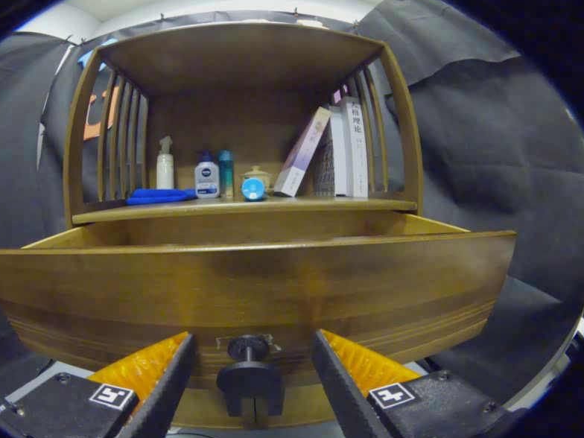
Q1. Work out whether the spot at pixel x=393, y=374 or the spot at pixel x=184, y=77 is the more distant one.
A1. the spot at pixel x=184, y=77

Q2. Check whether the distance from the camera to the spot at pixel x=193, y=179 exceeds 0.3 meters. Write 1 for yes and 0 for no.
A2. 1

Q3. Checking: how far is the spot at pixel x=148, y=308 from my camera right now?
A3. approximately 0.122 meters

Q4. Tell me the distance from the viewpoint to the spot at pixel x=370, y=261.
A4. approximately 0.145 meters

